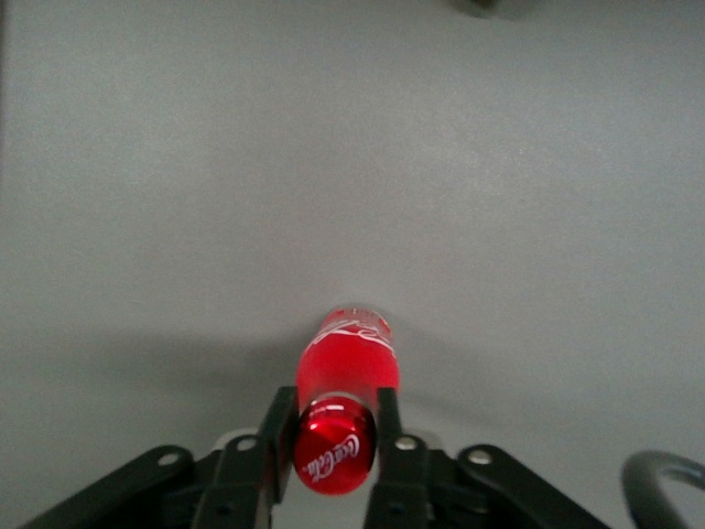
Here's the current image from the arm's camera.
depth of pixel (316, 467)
13.0 centimetres
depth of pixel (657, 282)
31.7 centimetres
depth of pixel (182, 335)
32.0 centimetres
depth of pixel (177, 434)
32.2 centimetres
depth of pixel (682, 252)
31.6 centimetres
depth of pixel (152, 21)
31.3 centimetres
